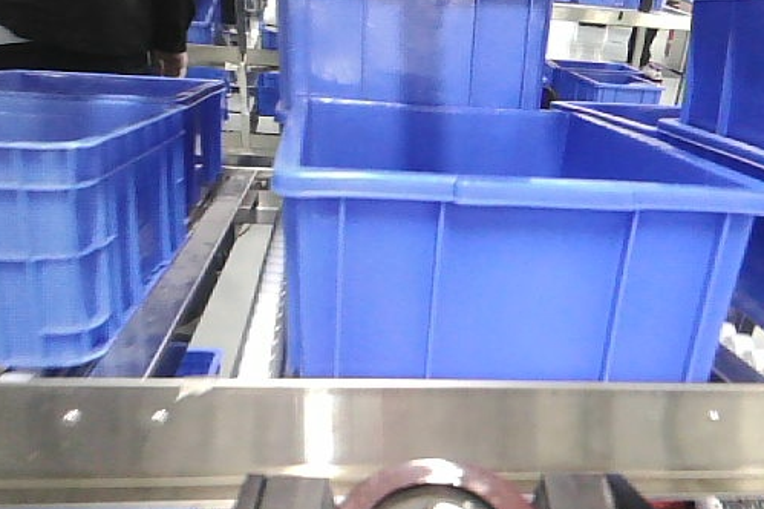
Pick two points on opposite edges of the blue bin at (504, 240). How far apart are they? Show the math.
Physical span ~ 33.1 cm
Endpoints: (286, 238), (744, 243)
Apparent span = sqrt((744 - 286)**2 + (243 - 238)**2) = 458 px
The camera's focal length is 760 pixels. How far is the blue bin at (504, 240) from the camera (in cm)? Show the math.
Distance from the camera = focal length * physical span / apparent span = 760 * 33.1 / 458 = 54.9 cm
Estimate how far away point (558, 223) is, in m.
0.522
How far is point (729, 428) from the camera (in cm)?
59.6
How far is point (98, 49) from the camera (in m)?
1.543
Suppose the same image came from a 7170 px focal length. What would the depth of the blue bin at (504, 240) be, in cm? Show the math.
Distance from the camera = focal length * physical span / apparent span = 7170 * 33.1 / 458 = 518.2 cm
